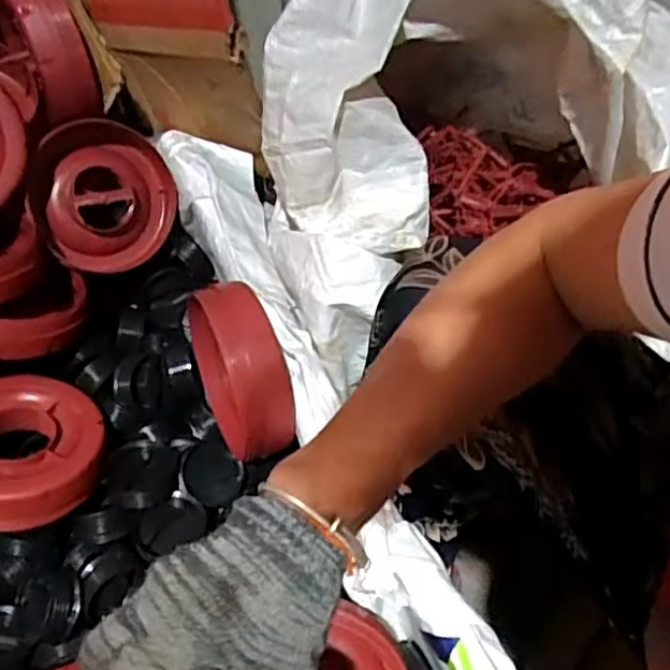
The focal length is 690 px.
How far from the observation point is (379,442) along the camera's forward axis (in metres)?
0.333

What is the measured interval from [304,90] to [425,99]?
1.245ft

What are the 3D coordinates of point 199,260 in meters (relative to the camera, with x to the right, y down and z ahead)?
(-0.171, -0.094, 0.868)

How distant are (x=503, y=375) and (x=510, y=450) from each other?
0.107 metres

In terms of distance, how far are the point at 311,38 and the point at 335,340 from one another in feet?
0.895

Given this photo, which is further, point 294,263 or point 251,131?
point 251,131

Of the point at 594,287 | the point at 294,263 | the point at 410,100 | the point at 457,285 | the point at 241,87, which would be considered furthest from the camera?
the point at 410,100

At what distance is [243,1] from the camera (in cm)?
85.9

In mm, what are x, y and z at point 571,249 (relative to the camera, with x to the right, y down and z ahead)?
(112, -40, 332)

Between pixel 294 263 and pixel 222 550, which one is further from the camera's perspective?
pixel 294 263

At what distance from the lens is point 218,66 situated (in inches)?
28.78

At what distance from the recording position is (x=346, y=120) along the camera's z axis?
60.9cm

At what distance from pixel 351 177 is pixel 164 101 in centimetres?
32.5

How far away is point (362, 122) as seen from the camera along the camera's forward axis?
0.608 metres

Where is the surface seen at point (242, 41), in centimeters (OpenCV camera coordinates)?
(-9.3, -29.4, 69.7)

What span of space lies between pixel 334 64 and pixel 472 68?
301 mm

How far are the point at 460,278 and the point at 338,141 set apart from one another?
29.1cm

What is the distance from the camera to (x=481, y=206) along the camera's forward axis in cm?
78.3

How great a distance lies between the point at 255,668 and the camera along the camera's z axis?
289mm

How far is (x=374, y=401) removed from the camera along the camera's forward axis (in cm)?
34.6

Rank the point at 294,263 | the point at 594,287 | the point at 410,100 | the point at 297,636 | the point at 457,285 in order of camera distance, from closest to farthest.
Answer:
the point at 297,636
the point at 594,287
the point at 457,285
the point at 294,263
the point at 410,100

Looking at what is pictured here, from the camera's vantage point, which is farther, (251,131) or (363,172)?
(251,131)

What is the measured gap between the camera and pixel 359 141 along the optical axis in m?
0.615
